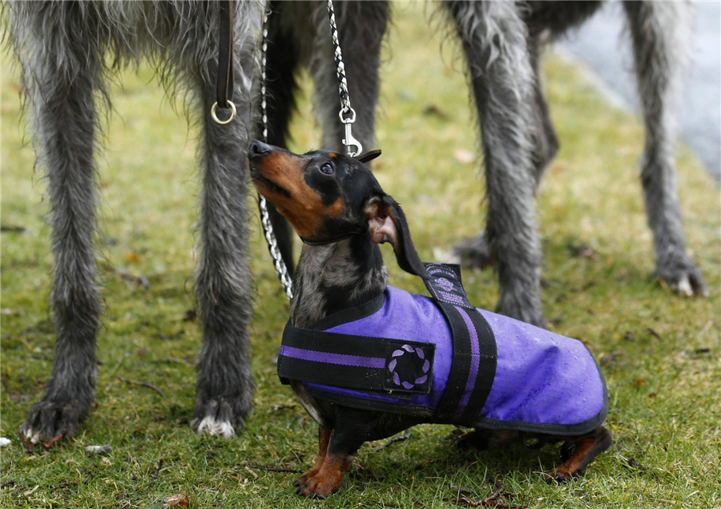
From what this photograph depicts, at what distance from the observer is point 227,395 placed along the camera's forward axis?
11.1 feet

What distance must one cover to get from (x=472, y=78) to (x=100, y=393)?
2.53 m

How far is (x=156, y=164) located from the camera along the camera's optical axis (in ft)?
23.8

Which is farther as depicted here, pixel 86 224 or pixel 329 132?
pixel 329 132

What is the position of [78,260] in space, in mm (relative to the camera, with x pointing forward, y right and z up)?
(3383, -1249, -28)

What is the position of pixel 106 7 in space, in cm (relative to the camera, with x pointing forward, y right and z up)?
(306, -102, 99)

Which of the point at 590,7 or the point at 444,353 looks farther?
the point at 590,7

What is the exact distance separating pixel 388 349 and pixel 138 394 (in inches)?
64.3

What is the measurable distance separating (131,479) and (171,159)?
5011 mm

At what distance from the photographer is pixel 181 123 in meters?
8.46

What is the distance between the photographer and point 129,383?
3738mm

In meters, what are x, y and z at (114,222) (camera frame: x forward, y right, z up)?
(6.01, -1.94, 0.25)

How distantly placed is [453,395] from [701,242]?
13.1 feet

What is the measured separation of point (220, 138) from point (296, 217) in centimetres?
91

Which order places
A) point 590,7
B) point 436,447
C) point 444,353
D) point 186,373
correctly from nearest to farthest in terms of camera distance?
point 444,353 < point 436,447 < point 186,373 < point 590,7

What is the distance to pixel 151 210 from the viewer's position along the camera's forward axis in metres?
6.25

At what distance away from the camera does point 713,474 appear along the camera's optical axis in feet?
9.14

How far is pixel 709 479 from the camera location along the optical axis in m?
2.75

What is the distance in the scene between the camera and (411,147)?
771 centimetres

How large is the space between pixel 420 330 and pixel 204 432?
1.16m

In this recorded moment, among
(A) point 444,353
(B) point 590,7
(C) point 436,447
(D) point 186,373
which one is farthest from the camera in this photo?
(B) point 590,7

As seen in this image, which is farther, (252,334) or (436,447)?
(252,334)

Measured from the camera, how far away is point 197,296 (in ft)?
11.2
